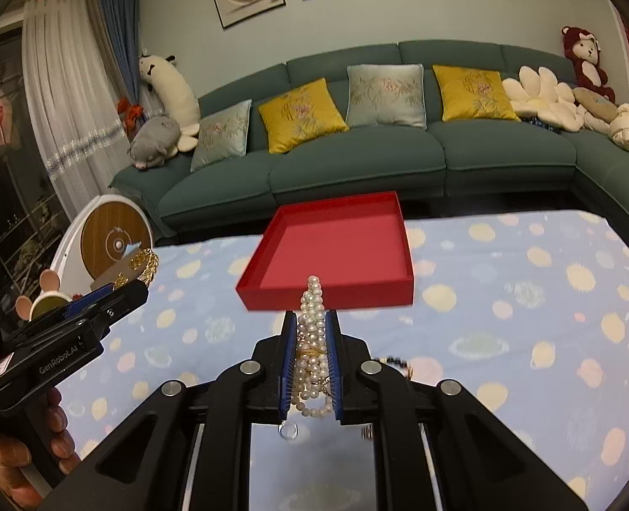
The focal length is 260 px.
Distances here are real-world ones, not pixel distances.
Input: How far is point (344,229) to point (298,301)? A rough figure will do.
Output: 21 cm
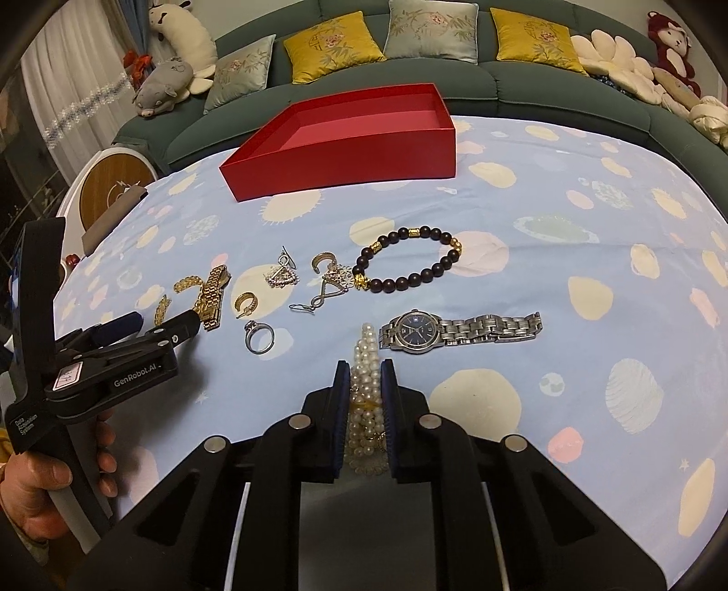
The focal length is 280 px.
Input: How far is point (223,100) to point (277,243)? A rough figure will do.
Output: 141 cm
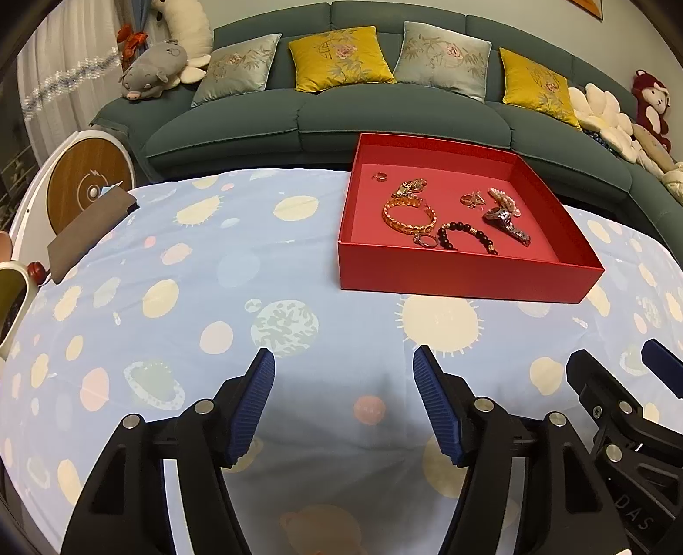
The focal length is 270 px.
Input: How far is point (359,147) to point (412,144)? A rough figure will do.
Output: 8 cm
